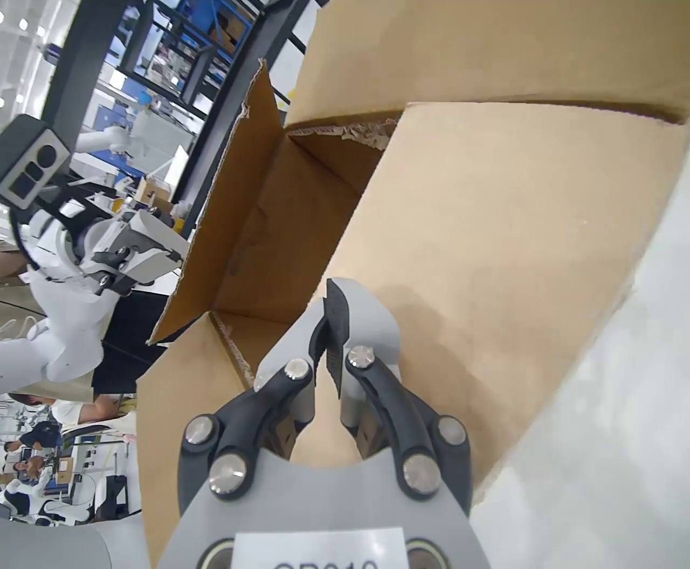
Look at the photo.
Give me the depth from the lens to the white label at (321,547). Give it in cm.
4.8 cm.
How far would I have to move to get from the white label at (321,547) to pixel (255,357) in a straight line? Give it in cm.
21.4 cm.
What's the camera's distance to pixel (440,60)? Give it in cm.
14.2 cm.
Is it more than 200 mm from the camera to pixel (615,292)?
Nope.
